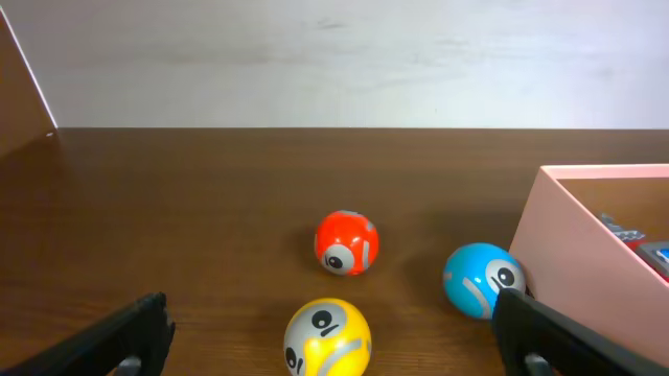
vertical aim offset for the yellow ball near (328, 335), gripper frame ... 0.096 m down
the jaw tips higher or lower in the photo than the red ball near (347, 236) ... lower
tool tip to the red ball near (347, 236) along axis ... 0.172 m
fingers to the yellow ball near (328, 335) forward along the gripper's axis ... 0.073 m
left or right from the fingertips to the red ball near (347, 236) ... right
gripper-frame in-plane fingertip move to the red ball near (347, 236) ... 0.010 m right, 0.092 m down
